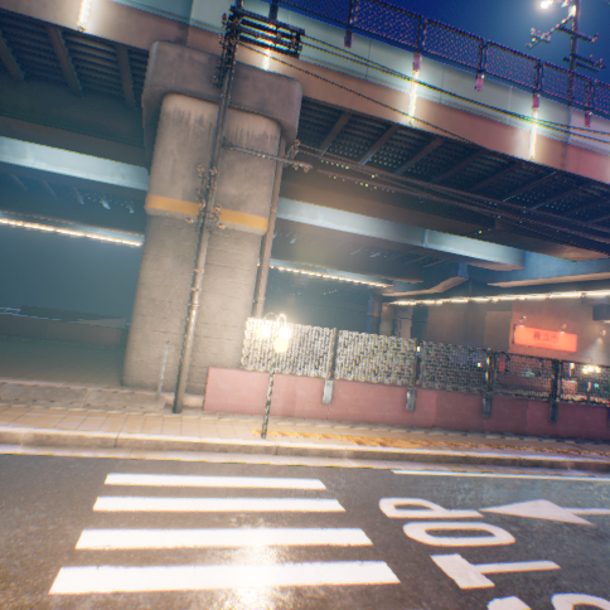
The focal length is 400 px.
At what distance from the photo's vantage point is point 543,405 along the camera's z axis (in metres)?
12.0

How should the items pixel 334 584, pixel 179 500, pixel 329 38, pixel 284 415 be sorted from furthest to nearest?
pixel 329 38, pixel 284 415, pixel 179 500, pixel 334 584

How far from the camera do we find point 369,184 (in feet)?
53.7

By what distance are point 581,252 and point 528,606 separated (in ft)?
69.6

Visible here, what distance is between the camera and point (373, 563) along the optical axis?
441 cm

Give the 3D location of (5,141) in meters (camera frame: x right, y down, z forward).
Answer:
(-13.45, -7.35, 17.51)

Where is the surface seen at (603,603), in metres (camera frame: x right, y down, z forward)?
(3.04, 3.04, 4.32)

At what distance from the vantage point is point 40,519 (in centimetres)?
431

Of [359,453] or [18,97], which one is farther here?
[18,97]

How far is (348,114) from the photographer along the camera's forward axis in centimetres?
1307

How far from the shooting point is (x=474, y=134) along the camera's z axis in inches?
559

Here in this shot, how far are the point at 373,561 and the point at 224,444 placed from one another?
11.6ft

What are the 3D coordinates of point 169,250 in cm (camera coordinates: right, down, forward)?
(-357, -146, 1044)

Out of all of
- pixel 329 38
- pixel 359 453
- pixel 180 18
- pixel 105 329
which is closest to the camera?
pixel 359 453

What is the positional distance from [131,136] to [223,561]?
14.2 metres

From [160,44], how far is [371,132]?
24.5 ft

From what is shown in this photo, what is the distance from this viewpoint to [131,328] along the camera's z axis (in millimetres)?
10246

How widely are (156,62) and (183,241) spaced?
479 cm

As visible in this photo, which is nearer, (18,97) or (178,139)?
(178,139)

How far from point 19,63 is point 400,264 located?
1163 inches

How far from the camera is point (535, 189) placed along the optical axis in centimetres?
1785

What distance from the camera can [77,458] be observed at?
20.0 ft

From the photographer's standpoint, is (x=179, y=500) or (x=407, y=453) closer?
(x=179, y=500)
